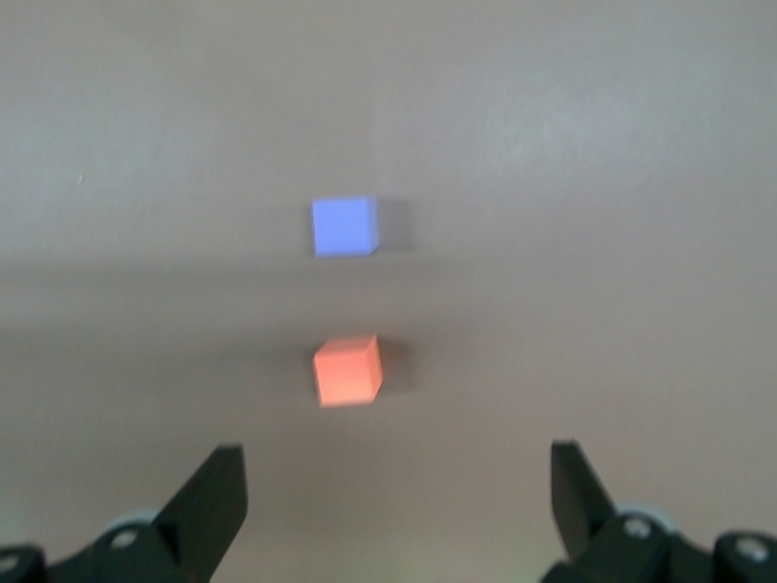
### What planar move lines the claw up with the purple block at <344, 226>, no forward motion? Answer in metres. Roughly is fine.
left by 0.08 / up by 0.05

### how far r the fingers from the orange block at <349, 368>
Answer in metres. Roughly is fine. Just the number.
0.43

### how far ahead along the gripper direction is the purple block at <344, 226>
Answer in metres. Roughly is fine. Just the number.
0.40

